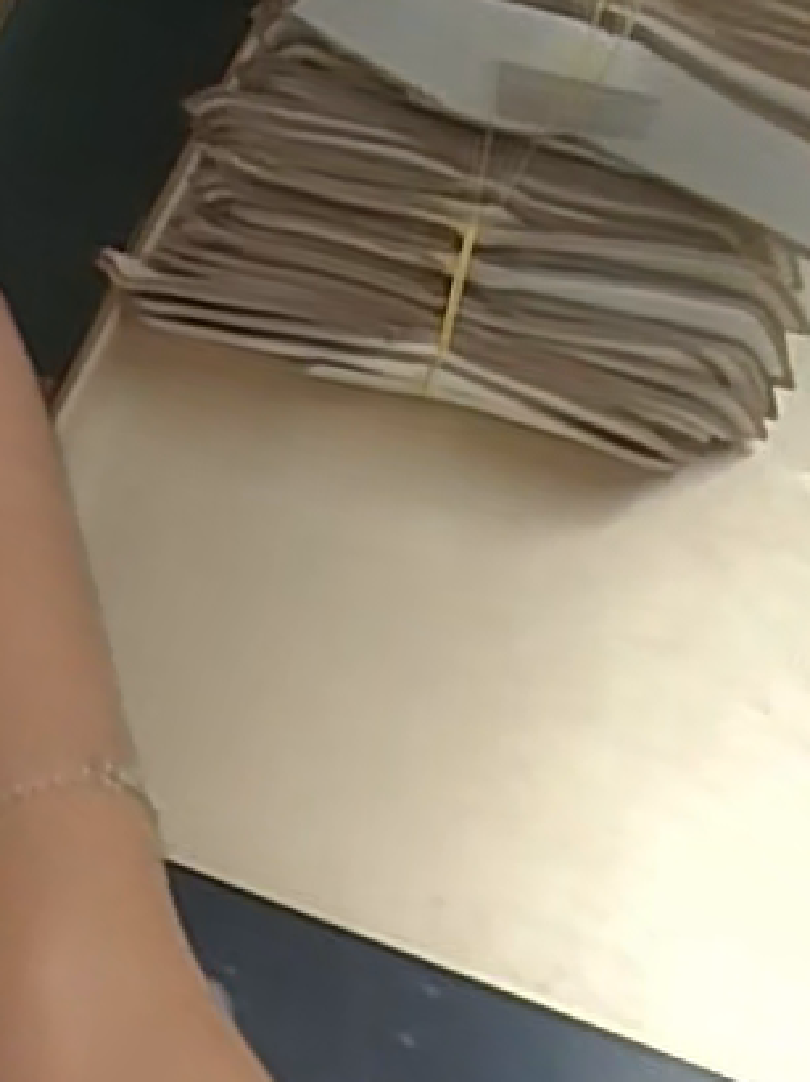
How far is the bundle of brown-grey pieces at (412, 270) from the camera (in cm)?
52.8
